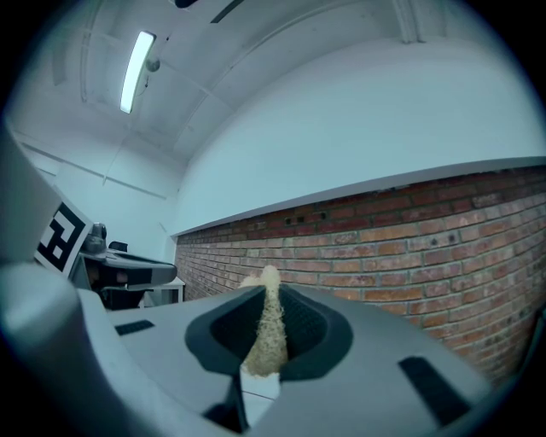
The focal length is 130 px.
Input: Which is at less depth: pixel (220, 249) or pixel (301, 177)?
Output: pixel (301, 177)
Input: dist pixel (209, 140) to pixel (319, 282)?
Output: approximately 240.6 cm
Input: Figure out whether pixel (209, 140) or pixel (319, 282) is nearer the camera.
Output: pixel (319, 282)
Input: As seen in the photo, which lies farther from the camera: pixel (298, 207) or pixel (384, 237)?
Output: pixel (298, 207)
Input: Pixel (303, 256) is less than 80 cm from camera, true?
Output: yes
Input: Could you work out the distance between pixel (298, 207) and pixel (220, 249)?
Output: approximately 74.6 cm
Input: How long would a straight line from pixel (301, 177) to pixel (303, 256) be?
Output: approximately 36.0 cm
